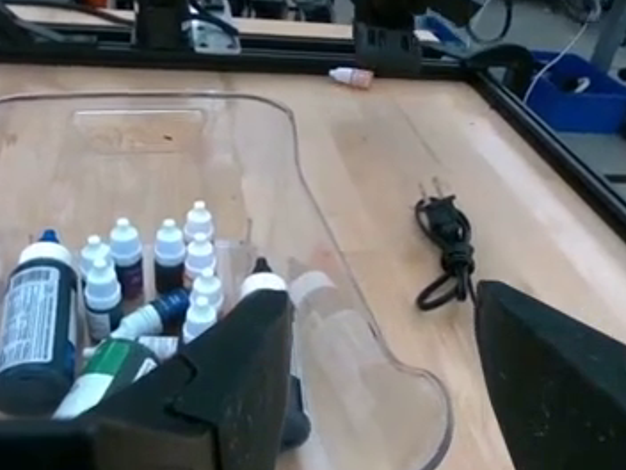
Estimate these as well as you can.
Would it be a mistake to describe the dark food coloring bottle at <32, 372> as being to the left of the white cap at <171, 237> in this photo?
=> No
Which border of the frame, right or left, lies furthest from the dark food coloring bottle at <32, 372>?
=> Right
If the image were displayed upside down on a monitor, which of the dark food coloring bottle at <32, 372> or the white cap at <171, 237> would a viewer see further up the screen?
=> The dark food coloring bottle
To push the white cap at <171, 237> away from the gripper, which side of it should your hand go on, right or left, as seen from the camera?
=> Right
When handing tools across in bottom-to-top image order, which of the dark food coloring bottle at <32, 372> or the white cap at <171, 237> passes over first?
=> The dark food coloring bottle
